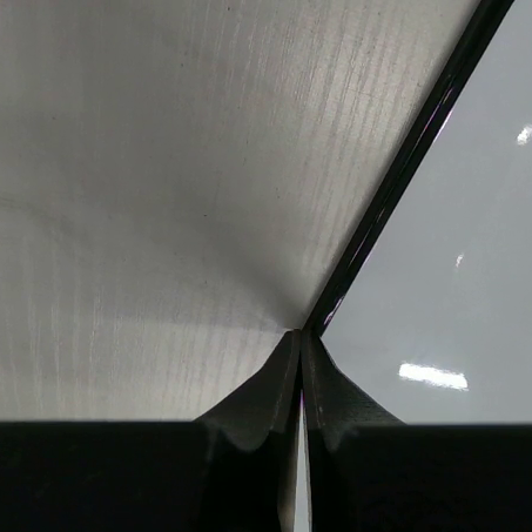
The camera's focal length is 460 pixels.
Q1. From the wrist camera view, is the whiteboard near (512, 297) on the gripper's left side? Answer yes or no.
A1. no

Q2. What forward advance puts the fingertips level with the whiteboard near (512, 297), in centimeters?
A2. 1.8 centimeters

